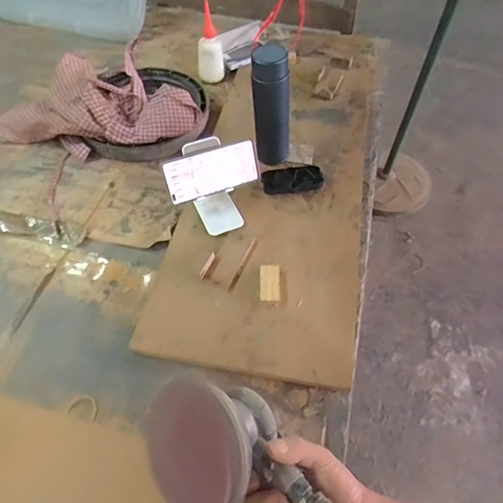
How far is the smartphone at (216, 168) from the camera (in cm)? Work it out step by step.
Edges: (166, 185), (257, 159)
Actual size across the line of sight ~ 15.9 cm
Size in pixels = sqrt((257 - 166)**2 + (185 - 159)**2) = 95 px
Focal length ~ 400 px
Distance from the camera = focal length * actual size / size in pixels = 400 * 15.9 / 95 = 66.9 cm
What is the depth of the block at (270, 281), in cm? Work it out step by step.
Edges: (270, 265), (270, 302)
Actual size across the line of sight ~ 5.7 cm
Size in pixels = 302 - 265 = 37 px
Distance from the camera = focal length * actual size / size in pixels = 400 * 5.7 / 37 = 61.6 cm
